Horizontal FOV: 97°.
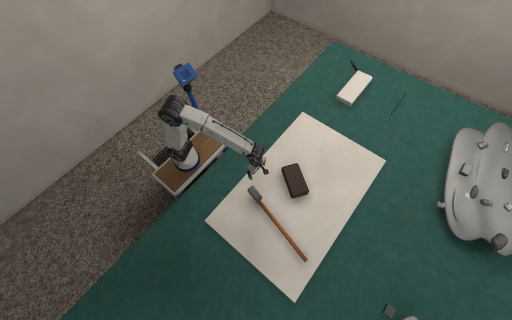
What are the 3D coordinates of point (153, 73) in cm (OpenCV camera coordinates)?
(-121.0, -102.1, 270.1)

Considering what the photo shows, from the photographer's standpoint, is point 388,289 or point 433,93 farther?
point 433,93

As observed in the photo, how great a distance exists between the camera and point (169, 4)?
2.39m

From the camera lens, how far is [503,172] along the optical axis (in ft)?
4.61

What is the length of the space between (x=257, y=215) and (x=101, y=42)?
211.9cm

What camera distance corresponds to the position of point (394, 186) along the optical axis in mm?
1518

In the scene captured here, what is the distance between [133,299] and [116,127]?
209.0cm

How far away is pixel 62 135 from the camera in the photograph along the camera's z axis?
228.9 centimetres

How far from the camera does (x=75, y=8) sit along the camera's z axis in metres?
1.82

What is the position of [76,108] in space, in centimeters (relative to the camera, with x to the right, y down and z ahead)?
(-176.5, -50.6, 224.9)

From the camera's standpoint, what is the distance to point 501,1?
2072 millimetres

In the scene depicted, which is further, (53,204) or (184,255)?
(53,204)

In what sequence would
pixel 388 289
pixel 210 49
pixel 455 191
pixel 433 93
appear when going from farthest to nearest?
pixel 210 49 > pixel 433 93 > pixel 455 191 > pixel 388 289

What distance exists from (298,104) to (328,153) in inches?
19.47

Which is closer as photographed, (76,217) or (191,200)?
(191,200)

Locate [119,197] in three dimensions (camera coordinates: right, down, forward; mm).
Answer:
(-1427, 392, 2391)

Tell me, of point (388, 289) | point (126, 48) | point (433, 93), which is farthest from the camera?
point (126, 48)

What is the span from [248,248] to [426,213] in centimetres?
113.1

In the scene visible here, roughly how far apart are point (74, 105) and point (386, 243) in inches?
112.96

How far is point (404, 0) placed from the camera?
2.52 metres

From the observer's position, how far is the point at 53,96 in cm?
204.1

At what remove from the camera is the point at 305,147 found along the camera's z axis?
166.5cm

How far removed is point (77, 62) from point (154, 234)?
1.75 m
